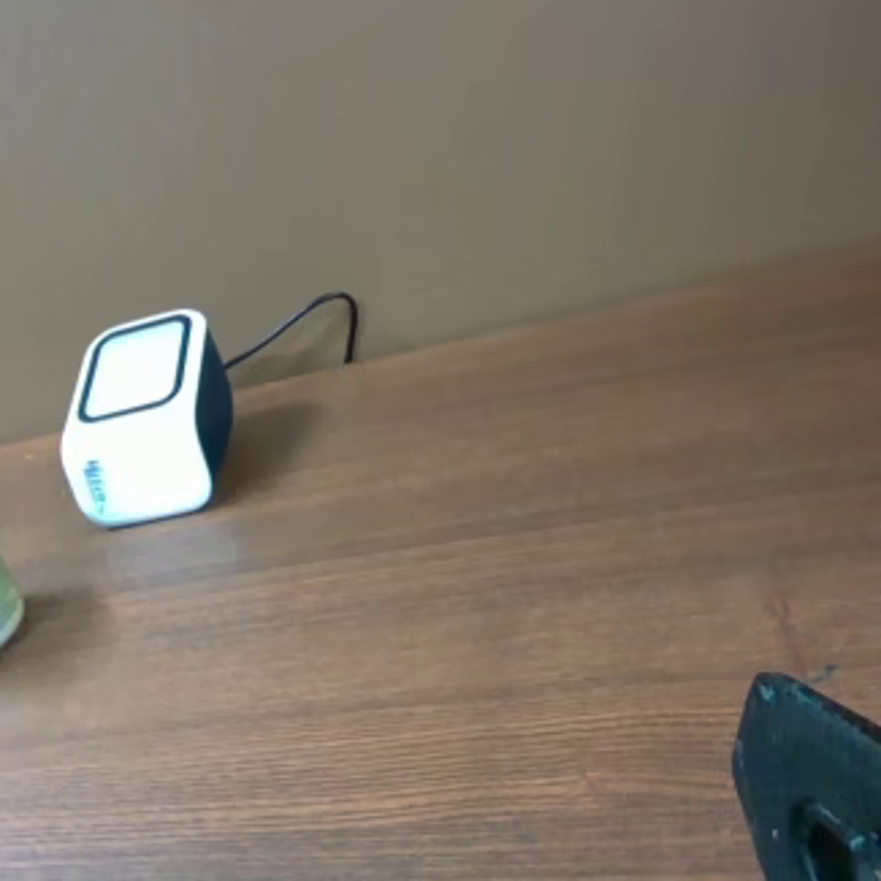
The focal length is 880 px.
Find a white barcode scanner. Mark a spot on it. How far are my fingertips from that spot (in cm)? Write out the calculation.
Where the fingertips would meet: at (312, 713), depth ~ 9.5 cm
White barcode scanner: at (150, 405), depth ~ 52.3 cm
Ahead = object depth - fingertip depth = 52.3 - 9.5 = 42.8 cm
Right of the fingertips ~ -9.7 cm
Down from the fingertips ~ -2.6 cm
Straight-line distance = sqrt(ahead**2 + right**2 + down**2) = sqrt(42.8**2 + (-9.7)**2 + (-2.6)**2) = 44.0 cm
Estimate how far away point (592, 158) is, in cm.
56.4
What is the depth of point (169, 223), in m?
0.627
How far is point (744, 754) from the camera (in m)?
0.094
